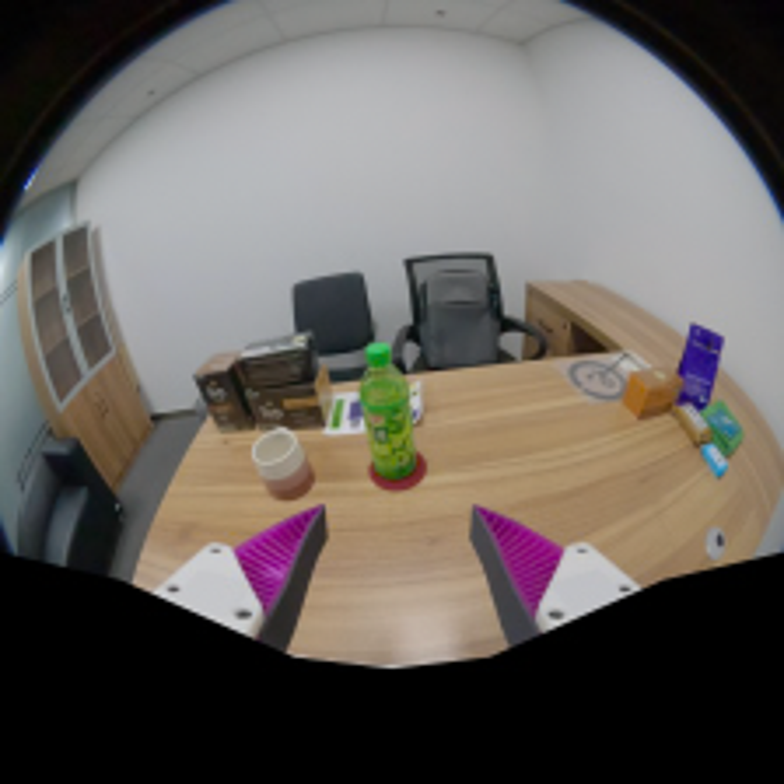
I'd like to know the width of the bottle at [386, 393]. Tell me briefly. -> For the bottle at [386, 393], the width is 5.3 centimeters.
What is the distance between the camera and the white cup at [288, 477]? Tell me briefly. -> The estimated depth of the white cup at [288, 477] from the camera is 40.9 centimeters.
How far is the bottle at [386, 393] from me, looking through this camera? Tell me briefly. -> Measured from the camera, the bottle at [386, 393] is 37.3 centimeters away.
